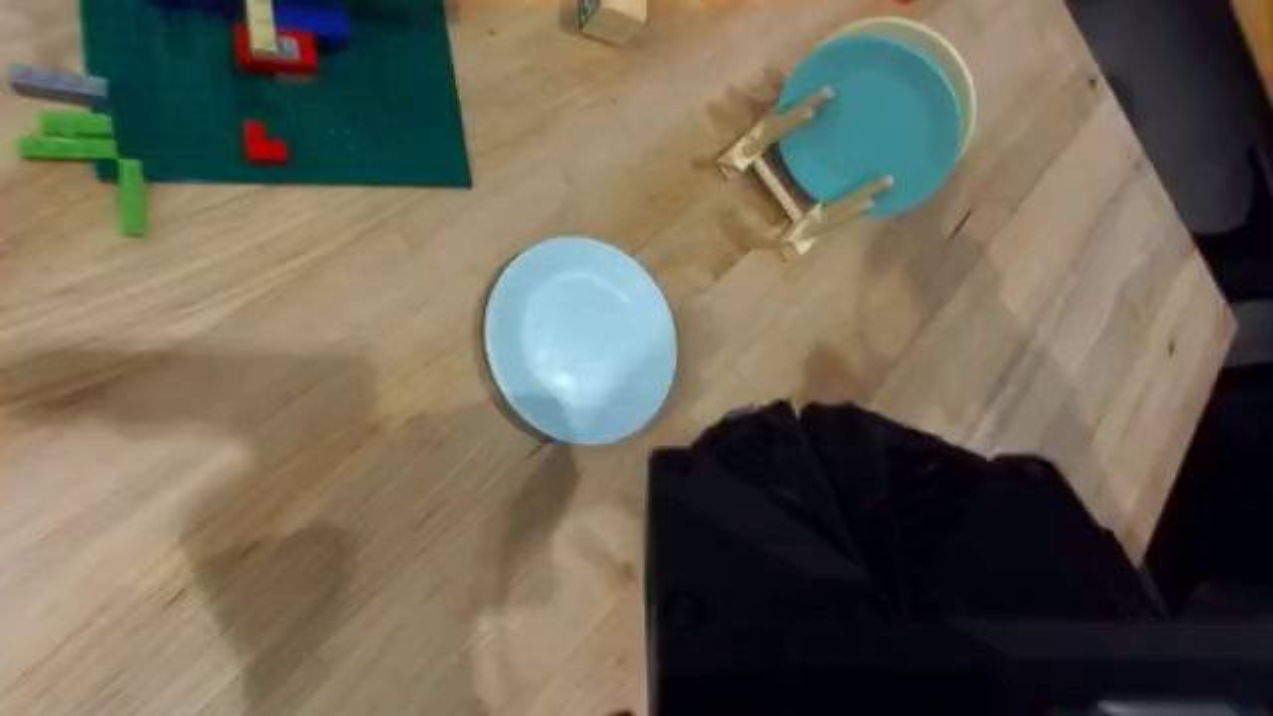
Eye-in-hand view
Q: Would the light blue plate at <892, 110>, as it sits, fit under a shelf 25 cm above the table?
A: yes
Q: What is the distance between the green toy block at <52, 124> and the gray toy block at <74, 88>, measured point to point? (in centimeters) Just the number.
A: 1.7
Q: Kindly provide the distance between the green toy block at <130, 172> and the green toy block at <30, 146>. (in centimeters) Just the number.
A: 3.4
